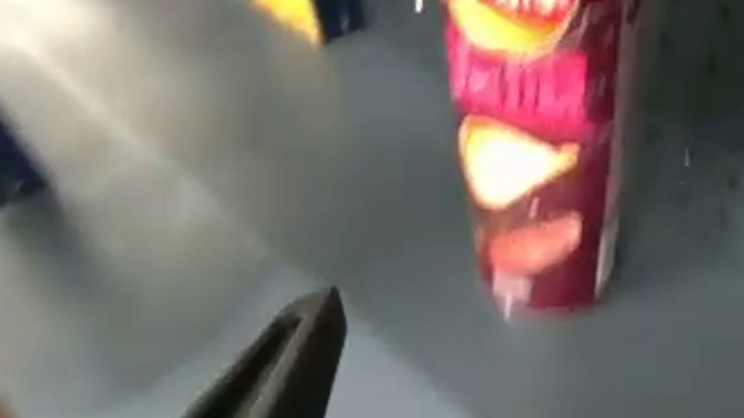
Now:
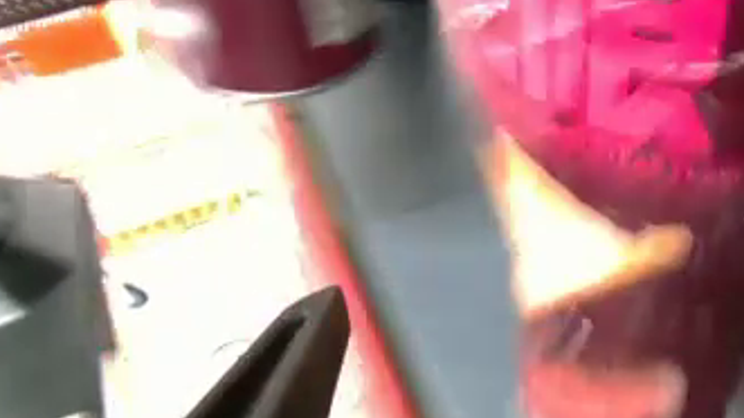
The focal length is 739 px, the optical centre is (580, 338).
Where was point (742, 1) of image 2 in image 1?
moved
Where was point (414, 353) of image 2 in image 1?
out of view
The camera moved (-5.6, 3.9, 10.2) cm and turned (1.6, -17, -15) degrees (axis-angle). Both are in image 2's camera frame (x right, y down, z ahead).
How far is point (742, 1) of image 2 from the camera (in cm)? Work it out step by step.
Match in image 1: it moved, so can't triangulate
Depth ≈ 9.8 cm
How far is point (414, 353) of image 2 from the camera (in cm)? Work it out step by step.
Match in image 1: out of view, so can't triangulate
Depth ≈ 23.1 cm
